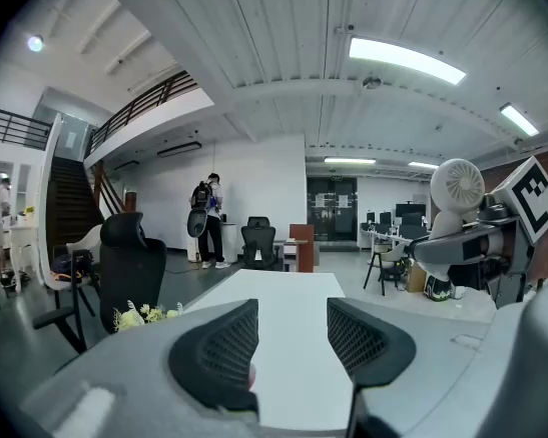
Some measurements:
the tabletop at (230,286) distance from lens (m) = 0.7
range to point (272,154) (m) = 3.0
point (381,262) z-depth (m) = 1.8
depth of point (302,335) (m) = 0.4
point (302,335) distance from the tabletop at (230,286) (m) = 0.5
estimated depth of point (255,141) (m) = 3.0
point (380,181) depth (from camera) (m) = 4.3
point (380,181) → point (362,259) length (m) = 2.7
